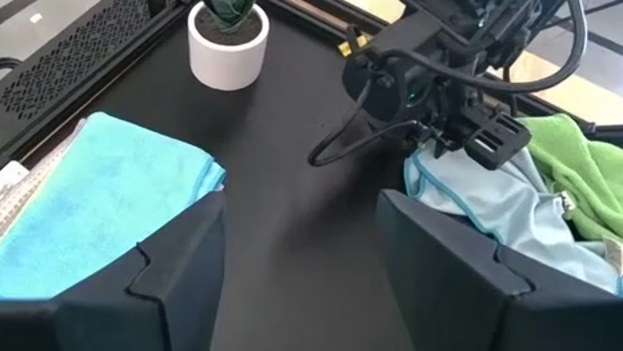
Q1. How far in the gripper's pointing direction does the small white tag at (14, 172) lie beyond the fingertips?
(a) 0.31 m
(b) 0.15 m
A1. (a) 0.31 m

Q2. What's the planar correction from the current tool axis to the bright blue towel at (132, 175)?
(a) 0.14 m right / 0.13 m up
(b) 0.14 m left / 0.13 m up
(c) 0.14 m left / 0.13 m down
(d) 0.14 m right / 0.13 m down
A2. (c) 0.14 m left / 0.13 m down

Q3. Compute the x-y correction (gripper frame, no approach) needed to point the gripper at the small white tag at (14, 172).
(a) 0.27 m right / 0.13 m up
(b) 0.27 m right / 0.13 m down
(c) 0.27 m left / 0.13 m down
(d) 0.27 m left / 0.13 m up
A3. (c) 0.27 m left / 0.13 m down

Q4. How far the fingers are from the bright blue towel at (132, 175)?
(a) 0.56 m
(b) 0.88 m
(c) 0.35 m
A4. (c) 0.35 m

